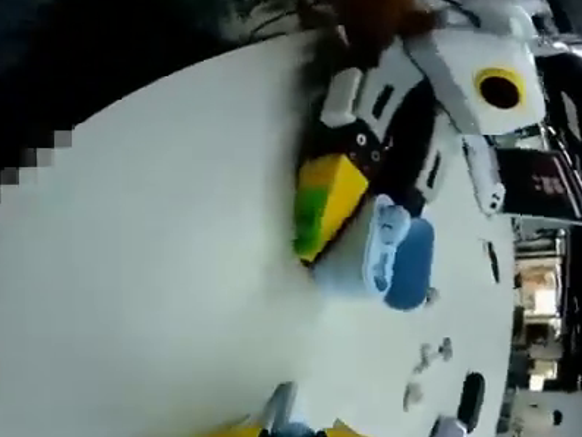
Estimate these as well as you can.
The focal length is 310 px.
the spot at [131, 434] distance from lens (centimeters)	7.3
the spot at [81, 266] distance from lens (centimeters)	7.9
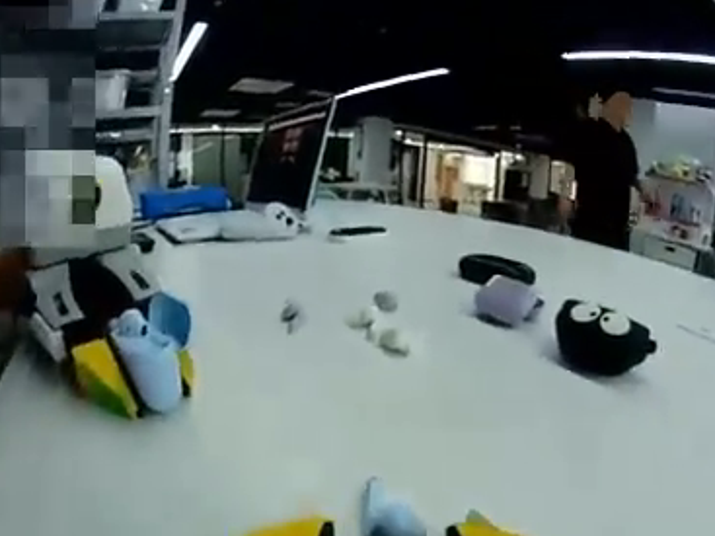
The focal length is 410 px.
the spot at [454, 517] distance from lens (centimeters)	12.2
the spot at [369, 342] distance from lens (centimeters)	27.6
